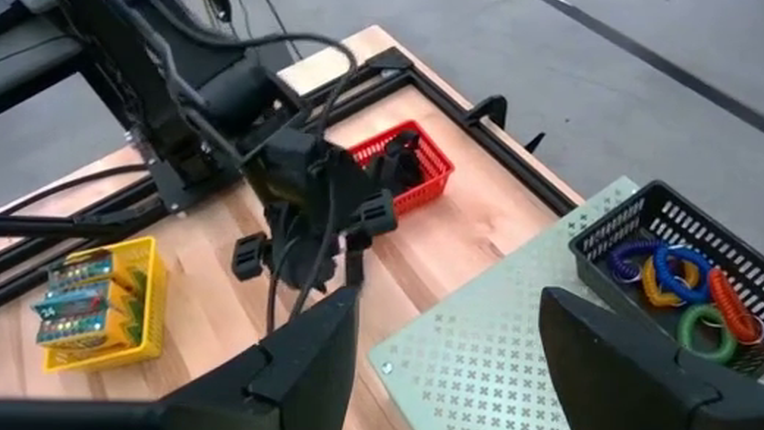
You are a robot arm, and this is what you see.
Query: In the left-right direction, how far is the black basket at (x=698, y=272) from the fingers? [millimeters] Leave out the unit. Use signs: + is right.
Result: 241
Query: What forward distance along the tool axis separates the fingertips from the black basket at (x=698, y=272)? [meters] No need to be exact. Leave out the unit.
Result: 0.27
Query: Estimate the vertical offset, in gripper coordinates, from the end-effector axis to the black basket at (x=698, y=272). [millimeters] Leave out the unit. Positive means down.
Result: 126
